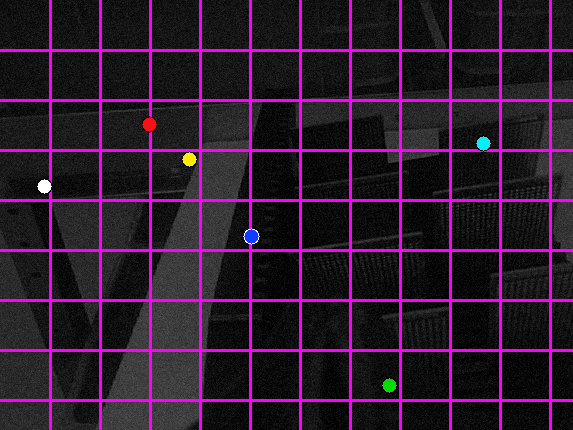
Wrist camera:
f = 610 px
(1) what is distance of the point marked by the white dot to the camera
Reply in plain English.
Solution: It's roughly 0.649 m from the lens.
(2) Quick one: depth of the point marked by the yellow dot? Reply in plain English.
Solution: Its depth is about 0.612 m.
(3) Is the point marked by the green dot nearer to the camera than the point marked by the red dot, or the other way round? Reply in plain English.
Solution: That would be the point marked by the green dot.
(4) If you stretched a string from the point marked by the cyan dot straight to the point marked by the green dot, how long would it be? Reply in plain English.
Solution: It's about 0.304 m.
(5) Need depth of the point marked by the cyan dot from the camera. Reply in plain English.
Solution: 0.363 m.
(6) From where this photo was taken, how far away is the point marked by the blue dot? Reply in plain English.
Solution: The depth is 0.279 m.
